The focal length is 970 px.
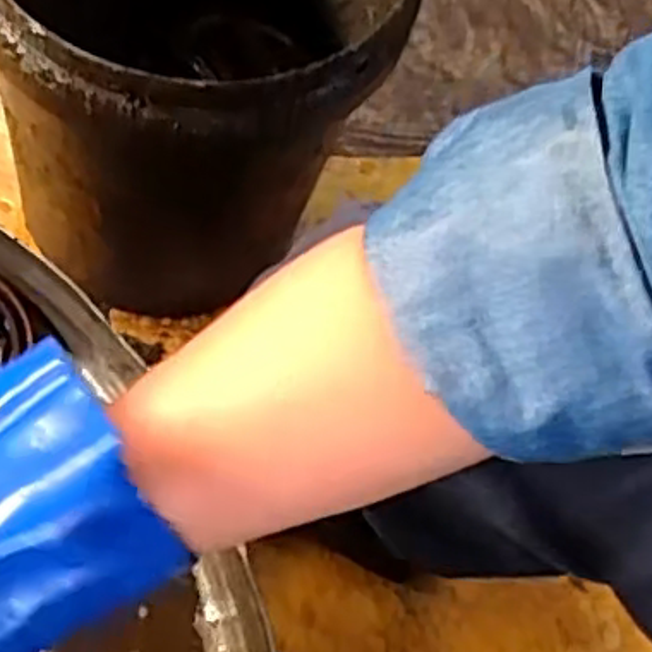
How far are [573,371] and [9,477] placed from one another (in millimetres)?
160

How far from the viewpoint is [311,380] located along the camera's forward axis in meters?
0.283

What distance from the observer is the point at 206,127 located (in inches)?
21.07

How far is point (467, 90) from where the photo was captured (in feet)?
2.965

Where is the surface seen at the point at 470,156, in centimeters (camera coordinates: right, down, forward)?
(4.2, -5.1, 29.4)

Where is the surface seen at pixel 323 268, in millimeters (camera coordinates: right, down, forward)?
(-1, -18, 307)

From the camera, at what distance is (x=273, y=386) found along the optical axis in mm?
284

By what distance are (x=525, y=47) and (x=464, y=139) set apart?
2.188 feet

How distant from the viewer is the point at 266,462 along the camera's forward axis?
0.286 m

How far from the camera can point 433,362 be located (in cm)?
28.5

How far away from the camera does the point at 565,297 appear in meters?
0.274

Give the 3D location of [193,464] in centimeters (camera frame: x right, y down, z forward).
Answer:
(-3.9, 4.0, 28.2)

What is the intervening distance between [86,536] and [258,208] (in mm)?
393

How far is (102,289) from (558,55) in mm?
485

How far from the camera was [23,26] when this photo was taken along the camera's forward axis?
516mm

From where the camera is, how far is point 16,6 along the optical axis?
0.511 meters

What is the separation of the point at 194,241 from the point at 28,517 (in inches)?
16.95
